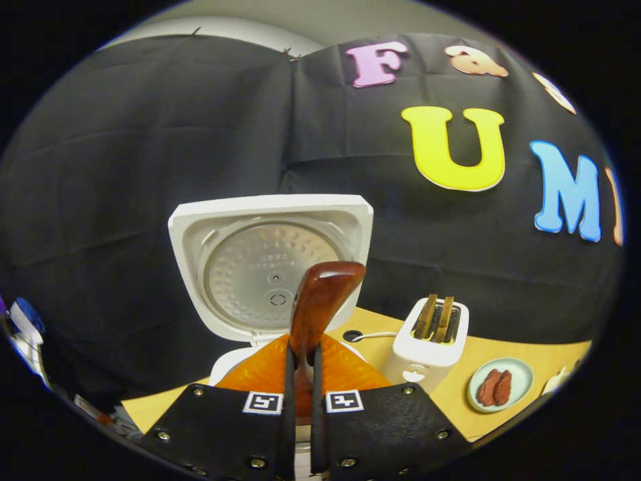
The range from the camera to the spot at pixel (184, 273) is 218 millimetres.
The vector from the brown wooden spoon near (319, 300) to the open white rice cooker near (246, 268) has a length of 177 millimetres.
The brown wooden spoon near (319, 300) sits 89 millimetres from the camera.
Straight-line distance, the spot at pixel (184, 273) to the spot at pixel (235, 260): 69 millimetres.
